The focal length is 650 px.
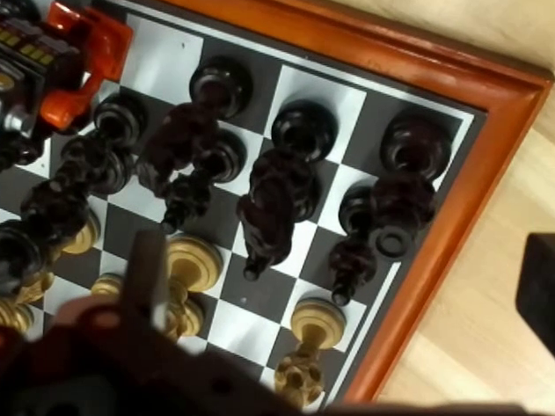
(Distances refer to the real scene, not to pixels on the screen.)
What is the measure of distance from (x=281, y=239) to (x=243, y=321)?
0.522 feet

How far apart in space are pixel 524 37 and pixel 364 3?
0.07 metres

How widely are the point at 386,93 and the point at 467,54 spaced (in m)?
0.04

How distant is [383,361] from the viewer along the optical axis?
14.93 inches

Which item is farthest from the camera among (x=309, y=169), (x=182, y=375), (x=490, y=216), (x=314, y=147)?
(x=490, y=216)

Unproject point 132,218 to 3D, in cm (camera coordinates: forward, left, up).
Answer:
(37.2, 8.5, -0.6)

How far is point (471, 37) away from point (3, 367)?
0.795 feet

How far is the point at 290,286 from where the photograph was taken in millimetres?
363

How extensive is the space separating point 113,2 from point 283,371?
216 millimetres

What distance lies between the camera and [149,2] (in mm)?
292

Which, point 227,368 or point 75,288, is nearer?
point 227,368

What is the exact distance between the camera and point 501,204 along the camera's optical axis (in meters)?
0.32

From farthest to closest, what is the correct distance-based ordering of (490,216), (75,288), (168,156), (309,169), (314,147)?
(75,288) > (490,216) > (314,147) > (309,169) > (168,156)

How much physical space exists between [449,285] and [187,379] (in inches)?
11.16

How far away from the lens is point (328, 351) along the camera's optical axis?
1.244 feet

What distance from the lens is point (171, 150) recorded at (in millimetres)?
244

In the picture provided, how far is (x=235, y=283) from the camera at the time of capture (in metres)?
0.37

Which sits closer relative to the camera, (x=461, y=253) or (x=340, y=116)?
(x=340, y=116)

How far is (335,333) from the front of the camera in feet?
1.17

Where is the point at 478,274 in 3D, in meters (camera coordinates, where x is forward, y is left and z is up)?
(0.346, -0.103, -0.034)

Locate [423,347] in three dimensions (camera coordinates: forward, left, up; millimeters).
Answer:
(383, -83, -80)

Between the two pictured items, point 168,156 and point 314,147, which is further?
point 314,147

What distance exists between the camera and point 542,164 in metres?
0.30
